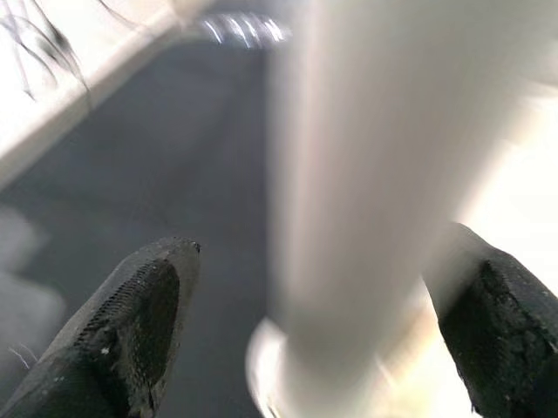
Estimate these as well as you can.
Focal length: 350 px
How far from the camera would you say the spot at <144, 335> is? A rough figure will do.
Answer: 68 millimetres
Give me the range from the camera to the spot at <102, 397>. A rough figure will do.
Answer: 62 millimetres
Between the spot at <144, 335> and the spot at <441, 93>, what's the distance? A rough figure will do.
Answer: 71 millimetres
